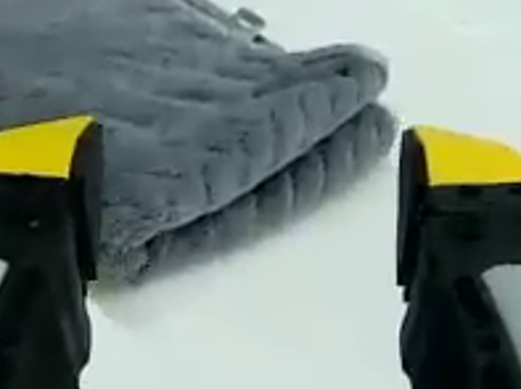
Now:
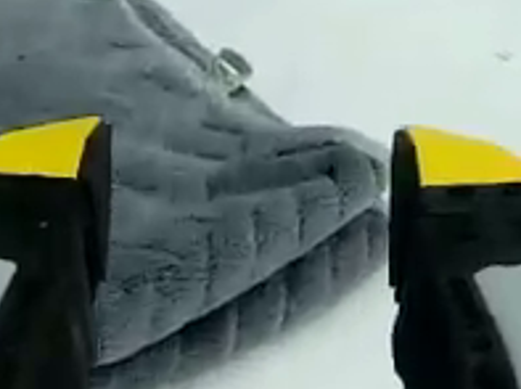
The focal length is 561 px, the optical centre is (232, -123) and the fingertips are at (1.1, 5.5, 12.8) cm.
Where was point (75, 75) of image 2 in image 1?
[123, 30]
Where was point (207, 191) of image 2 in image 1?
[253, 94]
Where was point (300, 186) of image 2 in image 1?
[326, 80]
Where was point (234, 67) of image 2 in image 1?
[248, 22]
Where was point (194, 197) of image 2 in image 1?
[243, 99]
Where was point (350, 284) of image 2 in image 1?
[363, 168]
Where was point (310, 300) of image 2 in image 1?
[338, 173]
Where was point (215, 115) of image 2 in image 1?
[246, 52]
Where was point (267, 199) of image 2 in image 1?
[305, 89]
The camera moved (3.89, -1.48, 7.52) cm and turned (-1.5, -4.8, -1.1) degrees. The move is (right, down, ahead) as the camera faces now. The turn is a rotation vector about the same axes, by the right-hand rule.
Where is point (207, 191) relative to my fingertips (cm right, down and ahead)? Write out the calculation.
Match in image 1: (253, 94)
Lens distortion: too large to triangulate
Estimated depth ≈ 18.0 cm
Right of the camera ≈ -0.9 cm
Down from the camera ≈ 11.4 cm
From the fingertips = (right, down, depth) - fingertips = (-0.9, 11.4, 18.0) - (1.1, 5.5, 12.8) = (-2.0, 5.9, 5.2) cm
Would closing now pinch that exact spot? no
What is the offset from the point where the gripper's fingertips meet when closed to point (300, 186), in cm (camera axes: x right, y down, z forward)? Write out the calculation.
Match in image 1: (326, 80)
Lens distortion: too large to triangulate
Estimated depth ≈ 16.6 cm
Right of the camera ≈ 2.2 cm
Down from the camera ≈ 10.3 cm
From the fingertips = (right, down, depth) - fingertips = (2.2, 10.3, 16.6) - (1.1, 5.5, 12.8) = (1.1, 4.8, 3.8) cm
Would closing now pinch that exact spot? no
